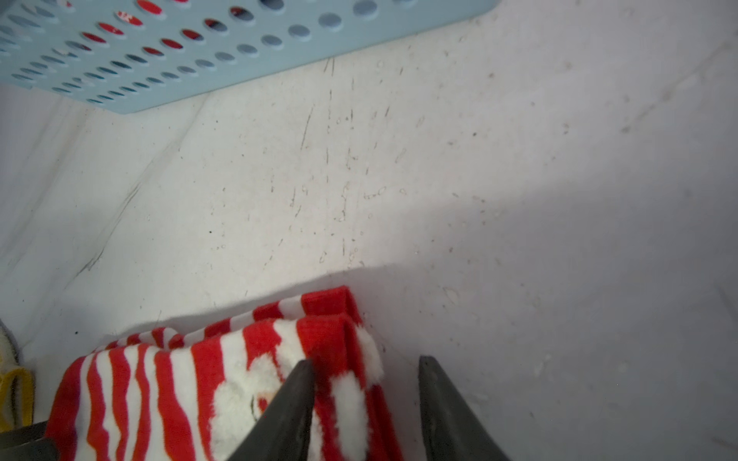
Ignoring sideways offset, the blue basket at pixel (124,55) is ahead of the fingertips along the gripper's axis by 93 millimetres.
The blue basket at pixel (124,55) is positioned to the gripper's left.
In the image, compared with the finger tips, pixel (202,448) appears lower.
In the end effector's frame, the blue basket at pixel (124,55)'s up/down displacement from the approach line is 102 millimetres up.
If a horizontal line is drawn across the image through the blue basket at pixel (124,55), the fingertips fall below it.
